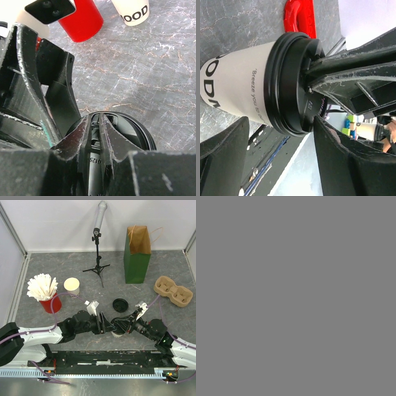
What's the depth of the takeout coffee near <238, 90> in this frame?
Answer:
Approx. 0.142m
Depth estimate for the point at <331, 184>, please.
Answer:
Approx. 0.096m
is the point at <383, 137> further away than 2.1m from cam
Answer:
No
Estimate the camera's range to the point at <297, 28>.
Answer:
Approx. 0.326m
